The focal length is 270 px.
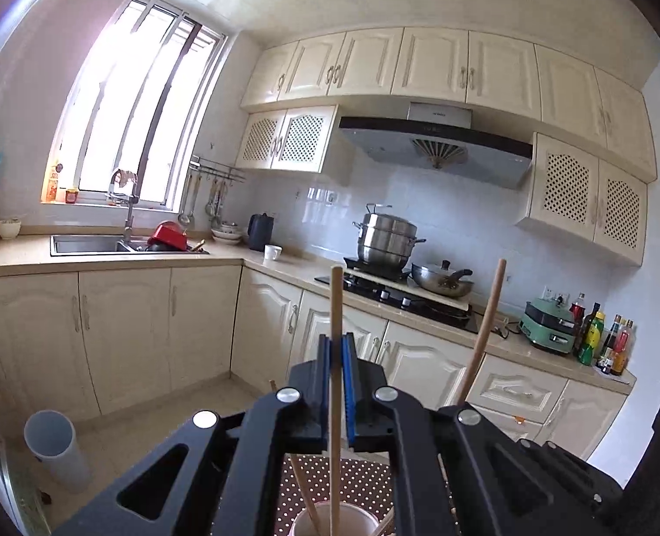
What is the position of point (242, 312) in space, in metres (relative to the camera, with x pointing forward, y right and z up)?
(1.407, -0.483, -0.245)

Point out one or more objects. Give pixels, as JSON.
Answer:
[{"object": "white bin", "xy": [56, 450]}, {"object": "pale upright chopstick", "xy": [336, 314]}, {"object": "sink", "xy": [91, 244]}]

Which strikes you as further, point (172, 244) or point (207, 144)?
point (207, 144)

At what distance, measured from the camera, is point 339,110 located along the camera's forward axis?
1.39 metres

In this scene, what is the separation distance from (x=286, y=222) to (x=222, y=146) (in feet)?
2.49

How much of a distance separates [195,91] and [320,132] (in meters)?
1.02

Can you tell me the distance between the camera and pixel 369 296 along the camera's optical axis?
3.766ft

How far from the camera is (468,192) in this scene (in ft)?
4.38

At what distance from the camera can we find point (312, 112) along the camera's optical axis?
1.47 metres

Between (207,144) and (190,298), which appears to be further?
(207,144)

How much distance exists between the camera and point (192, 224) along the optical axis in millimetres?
1636

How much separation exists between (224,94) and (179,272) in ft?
4.42

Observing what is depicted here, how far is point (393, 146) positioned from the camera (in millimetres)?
1252

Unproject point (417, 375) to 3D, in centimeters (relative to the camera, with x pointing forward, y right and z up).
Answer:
(95.9, 34.8, -42.5)

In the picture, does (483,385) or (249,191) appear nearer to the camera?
(483,385)

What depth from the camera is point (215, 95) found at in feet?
4.77

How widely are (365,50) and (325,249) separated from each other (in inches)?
52.43

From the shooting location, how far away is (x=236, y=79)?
152.6cm
